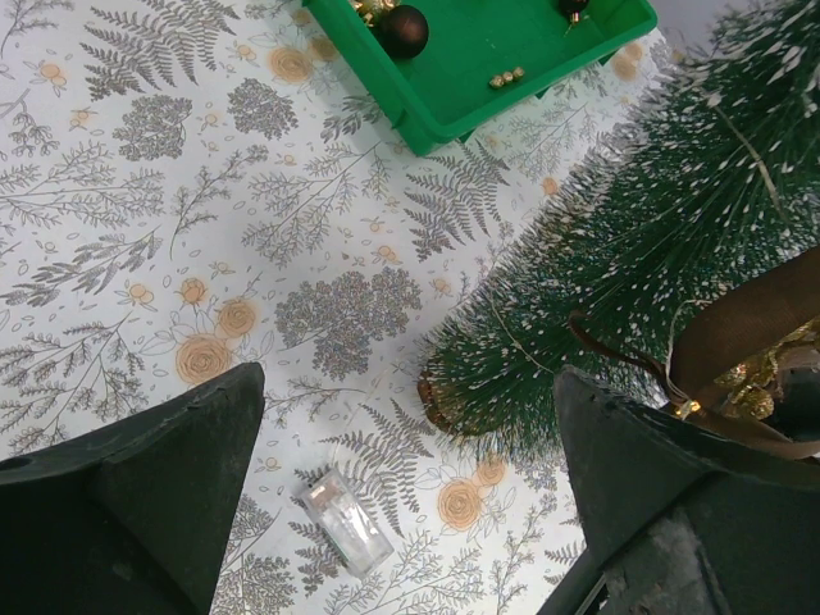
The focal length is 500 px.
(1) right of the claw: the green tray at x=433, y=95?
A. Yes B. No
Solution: A
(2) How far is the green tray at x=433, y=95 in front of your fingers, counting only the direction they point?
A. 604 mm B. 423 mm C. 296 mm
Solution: B
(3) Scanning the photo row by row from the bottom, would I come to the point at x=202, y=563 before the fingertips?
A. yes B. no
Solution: A
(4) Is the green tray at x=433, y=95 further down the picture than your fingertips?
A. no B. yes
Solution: A
